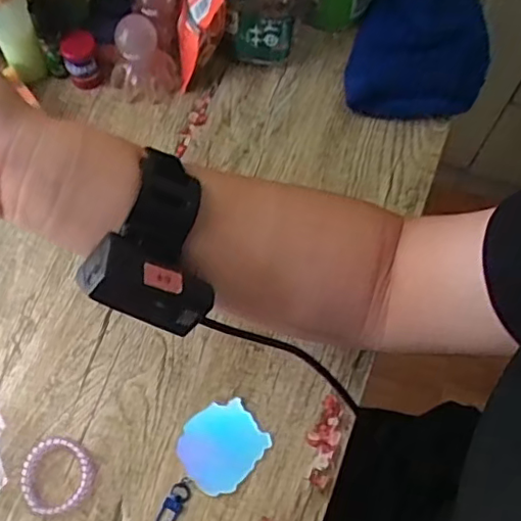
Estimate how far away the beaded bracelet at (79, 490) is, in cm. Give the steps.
Edge pixels: (56, 436), (56, 516)
Real size ≈ 5.5 cm
Size in the image = 516 − 436 = 80 px
Focal length ≈ 620 px
Distance from the camera = focal length × real size ÷ size in the image = 620 × 5.5 ÷ 80 = 42.6 cm
